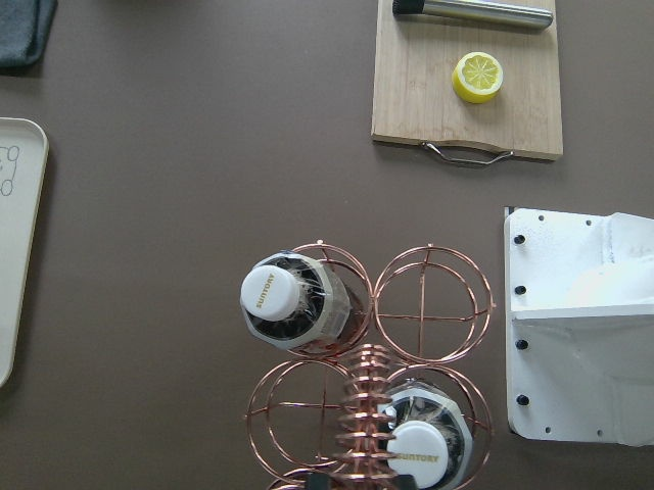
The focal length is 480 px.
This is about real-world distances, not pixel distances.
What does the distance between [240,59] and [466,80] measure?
279 millimetres

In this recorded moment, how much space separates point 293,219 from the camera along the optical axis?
554mm

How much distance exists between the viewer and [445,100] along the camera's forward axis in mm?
592

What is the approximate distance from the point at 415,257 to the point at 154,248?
0.30 metres

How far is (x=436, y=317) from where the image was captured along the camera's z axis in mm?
544

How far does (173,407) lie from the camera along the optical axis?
497mm

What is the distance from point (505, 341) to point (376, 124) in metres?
0.30

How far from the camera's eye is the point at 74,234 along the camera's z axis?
0.53 metres

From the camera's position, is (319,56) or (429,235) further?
(319,56)

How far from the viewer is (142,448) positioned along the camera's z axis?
48.5 cm

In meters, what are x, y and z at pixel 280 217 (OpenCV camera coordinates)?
(-0.055, -0.035, 0.553)

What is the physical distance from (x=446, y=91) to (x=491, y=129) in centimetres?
7.3

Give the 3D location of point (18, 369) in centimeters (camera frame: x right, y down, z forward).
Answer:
(-32.0, 12.6, 49.1)

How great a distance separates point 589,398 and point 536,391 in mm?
60

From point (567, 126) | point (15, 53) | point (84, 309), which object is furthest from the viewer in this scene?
point (567, 126)

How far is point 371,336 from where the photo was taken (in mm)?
533

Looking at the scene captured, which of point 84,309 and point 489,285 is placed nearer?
point 84,309

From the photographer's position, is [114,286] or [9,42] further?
[9,42]

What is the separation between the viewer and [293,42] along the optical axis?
1.986 feet

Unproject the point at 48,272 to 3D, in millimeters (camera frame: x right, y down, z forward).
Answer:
(-303, 26, 515)

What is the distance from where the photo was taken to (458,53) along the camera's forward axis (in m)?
0.61

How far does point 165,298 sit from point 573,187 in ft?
1.68

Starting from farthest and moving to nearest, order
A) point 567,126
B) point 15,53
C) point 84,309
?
1. point 567,126
2. point 15,53
3. point 84,309
